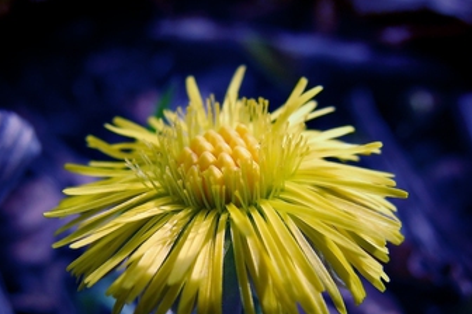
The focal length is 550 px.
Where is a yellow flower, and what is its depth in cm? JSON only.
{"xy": [231, 213], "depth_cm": 3.8}
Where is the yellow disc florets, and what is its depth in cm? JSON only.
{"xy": [221, 166], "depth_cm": 4.0}
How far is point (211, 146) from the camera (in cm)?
4.1
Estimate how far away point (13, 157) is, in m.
0.052
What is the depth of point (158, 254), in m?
0.037
